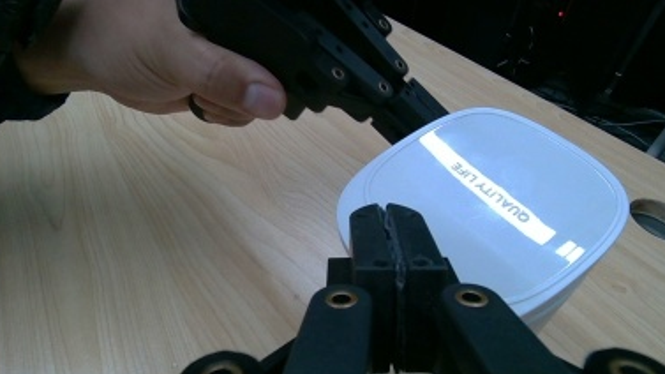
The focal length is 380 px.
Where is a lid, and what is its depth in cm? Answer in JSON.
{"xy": [517, 200], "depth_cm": 12.2}
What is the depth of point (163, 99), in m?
0.18
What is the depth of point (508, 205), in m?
0.12
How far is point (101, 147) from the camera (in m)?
0.32
